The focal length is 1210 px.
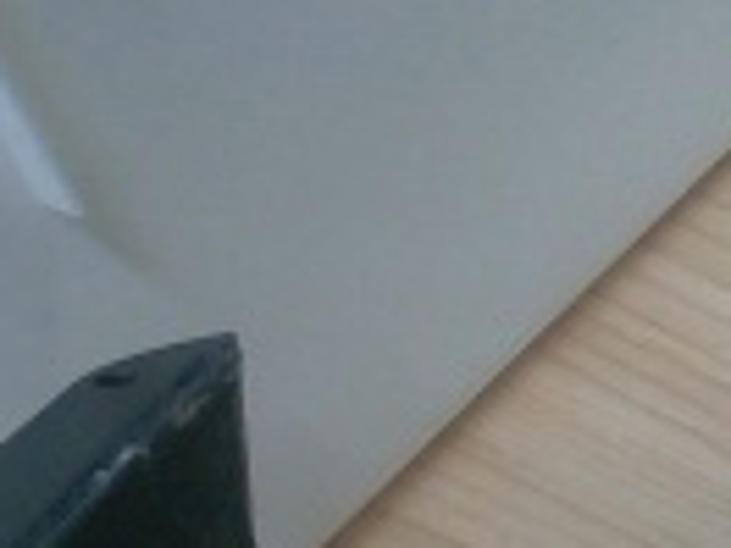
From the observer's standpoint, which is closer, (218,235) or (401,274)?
(218,235)

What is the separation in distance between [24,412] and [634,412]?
0.082m

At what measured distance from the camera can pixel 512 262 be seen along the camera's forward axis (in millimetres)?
158

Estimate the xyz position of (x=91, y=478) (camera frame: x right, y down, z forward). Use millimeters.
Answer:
(-15, 12, 73)

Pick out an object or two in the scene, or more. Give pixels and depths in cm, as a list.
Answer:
- box wall (257,24): 11.6 cm

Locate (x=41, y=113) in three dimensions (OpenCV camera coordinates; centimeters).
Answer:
(-2.5, -1.3, 10.4)

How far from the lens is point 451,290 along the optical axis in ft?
0.494

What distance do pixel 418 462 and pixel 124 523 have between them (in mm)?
93

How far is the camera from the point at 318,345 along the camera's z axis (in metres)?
0.138

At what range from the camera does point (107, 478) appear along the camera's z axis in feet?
0.241

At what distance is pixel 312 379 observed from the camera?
0.139 meters

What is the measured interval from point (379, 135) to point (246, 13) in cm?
2.3

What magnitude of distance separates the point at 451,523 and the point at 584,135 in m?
0.054

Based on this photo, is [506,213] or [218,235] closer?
[218,235]

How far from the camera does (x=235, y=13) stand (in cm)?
11.4

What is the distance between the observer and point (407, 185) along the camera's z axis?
13.8cm

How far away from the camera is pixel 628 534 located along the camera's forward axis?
146mm
